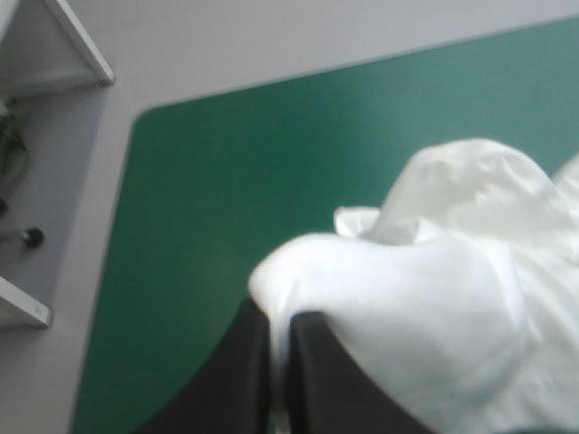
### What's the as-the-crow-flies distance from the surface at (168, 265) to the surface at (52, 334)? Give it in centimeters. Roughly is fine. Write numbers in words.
One hundred fifteen centimetres.

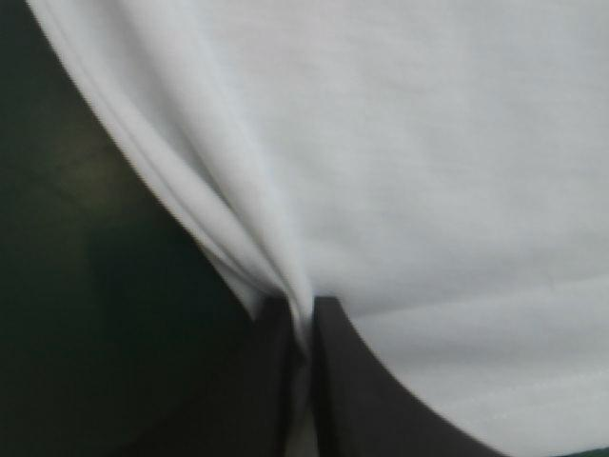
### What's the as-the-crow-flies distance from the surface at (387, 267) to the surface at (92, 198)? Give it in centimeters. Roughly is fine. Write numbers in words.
Seven centimetres.

